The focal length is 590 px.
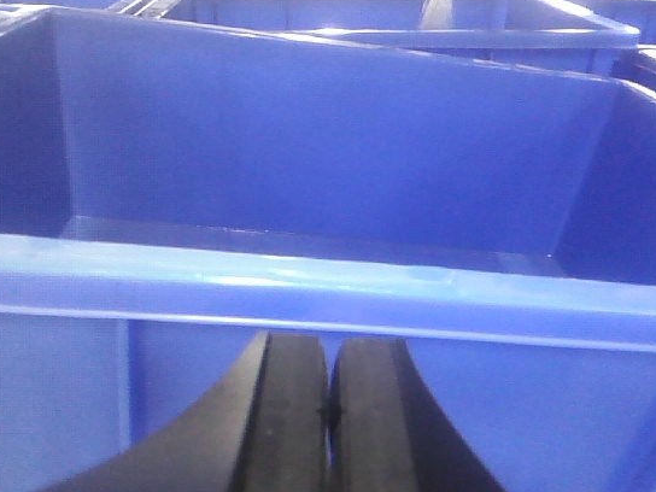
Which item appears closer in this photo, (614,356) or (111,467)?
(111,467)

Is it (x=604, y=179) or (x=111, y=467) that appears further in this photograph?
(x=604, y=179)

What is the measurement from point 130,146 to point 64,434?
31.3 cm

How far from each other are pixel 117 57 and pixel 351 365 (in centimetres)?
41.2

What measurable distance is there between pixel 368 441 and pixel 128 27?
42.7cm

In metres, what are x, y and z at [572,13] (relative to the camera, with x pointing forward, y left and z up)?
(0.644, -0.262, 0.250)

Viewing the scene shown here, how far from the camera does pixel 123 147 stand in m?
0.475

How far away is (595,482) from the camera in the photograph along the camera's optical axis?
0.241 meters

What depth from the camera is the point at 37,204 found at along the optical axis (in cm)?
42.0

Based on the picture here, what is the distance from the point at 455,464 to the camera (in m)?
0.080

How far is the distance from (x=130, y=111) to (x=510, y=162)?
311 millimetres

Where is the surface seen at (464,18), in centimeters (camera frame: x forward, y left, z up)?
(86.7, -19.8, 33.0)

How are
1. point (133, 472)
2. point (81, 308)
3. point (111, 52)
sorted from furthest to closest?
point (111, 52) → point (81, 308) → point (133, 472)

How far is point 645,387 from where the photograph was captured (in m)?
0.210

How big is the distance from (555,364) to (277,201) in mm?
332

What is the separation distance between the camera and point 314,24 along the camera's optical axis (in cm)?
84.0

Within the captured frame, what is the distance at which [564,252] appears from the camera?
52.2 cm

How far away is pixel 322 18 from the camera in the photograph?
84.6 cm

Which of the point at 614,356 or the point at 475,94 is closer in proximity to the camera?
the point at 614,356

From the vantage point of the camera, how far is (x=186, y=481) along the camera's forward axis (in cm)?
6.7

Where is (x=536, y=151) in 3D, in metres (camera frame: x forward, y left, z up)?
(0.499, -0.173, 0.079)

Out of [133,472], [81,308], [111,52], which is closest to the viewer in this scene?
[133,472]

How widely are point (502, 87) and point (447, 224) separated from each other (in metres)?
0.123
